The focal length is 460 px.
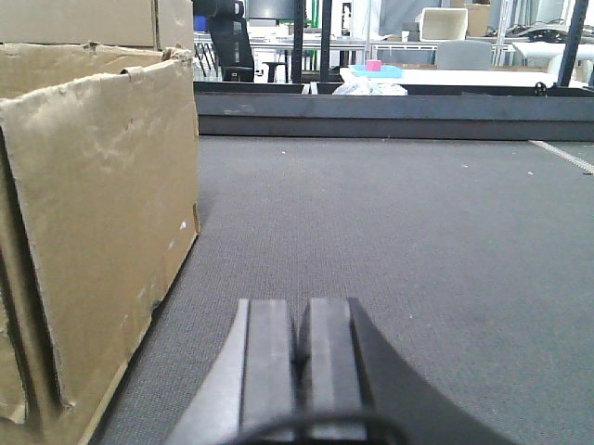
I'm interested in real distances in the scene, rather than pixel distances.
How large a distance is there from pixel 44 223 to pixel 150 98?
5.91 inches

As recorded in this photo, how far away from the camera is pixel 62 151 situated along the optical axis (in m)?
0.22

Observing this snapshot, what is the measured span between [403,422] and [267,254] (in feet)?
1.33

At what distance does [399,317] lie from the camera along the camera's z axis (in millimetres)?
377

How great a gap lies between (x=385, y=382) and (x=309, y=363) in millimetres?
16

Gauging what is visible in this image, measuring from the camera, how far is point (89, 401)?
0.26 meters

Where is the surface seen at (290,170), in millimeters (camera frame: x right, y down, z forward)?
(-9, -60, 725)

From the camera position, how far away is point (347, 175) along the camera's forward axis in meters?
0.70

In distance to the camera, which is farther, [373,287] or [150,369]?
[373,287]

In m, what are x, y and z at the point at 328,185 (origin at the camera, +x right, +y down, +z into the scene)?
(0.046, -0.031, 0.660)

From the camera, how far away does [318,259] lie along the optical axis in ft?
1.51

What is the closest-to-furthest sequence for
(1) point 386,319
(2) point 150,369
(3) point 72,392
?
(3) point 72,392 → (2) point 150,369 → (1) point 386,319

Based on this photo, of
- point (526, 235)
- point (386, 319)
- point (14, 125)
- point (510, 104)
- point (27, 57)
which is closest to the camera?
point (14, 125)

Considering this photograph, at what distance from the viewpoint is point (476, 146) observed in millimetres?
859

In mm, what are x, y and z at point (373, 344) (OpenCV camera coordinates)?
(15, 27, 92)

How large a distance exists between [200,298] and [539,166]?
616 millimetres

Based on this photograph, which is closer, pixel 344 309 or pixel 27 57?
pixel 344 309

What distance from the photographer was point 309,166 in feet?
2.44

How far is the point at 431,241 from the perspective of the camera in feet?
1.64

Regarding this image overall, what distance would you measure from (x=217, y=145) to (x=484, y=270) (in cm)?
55.9

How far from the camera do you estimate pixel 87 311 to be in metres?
0.25

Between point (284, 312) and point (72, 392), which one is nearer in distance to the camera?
point (284, 312)
